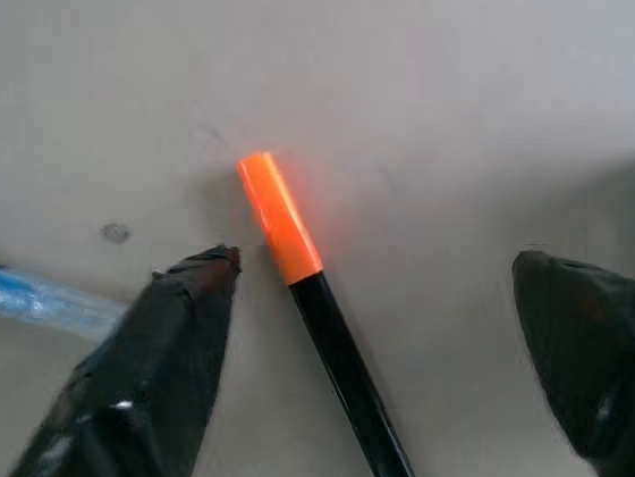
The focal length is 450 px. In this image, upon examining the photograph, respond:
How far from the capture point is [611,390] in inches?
2.60

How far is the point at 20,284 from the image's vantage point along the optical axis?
0.412 ft

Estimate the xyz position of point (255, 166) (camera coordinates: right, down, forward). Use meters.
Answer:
(-0.017, -0.020, 0.128)

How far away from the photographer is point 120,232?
13.2 centimetres

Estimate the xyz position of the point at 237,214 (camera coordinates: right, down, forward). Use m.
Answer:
(-0.023, -0.007, 0.132)

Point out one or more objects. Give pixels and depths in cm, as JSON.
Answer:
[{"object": "orange-capped pen", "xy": [311, 284], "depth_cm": 12.5}]

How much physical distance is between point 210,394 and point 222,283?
0.064ft

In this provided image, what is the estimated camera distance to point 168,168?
13.3 centimetres

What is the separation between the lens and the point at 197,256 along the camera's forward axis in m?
0.094

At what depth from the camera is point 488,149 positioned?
13.4 cm

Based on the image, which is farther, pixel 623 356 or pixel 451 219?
pixel 451 219

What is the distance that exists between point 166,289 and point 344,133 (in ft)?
0.253

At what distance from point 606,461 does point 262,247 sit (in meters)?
0.092

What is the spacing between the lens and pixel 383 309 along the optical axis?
0.130 meters

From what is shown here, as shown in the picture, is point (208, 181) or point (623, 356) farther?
point (208, 181)

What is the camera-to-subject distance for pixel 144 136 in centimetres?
13.4

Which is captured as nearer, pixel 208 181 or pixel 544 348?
pixel 544 348
